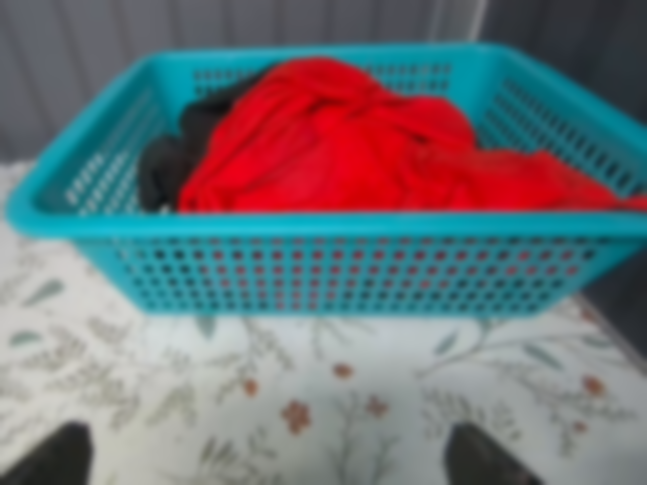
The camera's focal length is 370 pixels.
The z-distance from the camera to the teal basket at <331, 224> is 0.164 meters.
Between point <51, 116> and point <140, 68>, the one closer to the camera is point <140, 68>.
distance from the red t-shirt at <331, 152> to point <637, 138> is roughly 0.179 meters
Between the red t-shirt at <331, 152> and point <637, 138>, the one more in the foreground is point <637, 138>.
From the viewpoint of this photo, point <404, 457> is 0.201 meters away.
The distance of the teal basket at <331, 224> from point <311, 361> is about 0.106 meters.
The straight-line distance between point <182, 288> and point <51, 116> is 0.337 meters.
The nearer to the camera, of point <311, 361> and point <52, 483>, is point <52, 483>.
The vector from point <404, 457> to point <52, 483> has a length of 0.171 meters.
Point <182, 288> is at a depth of 0.218 meters.
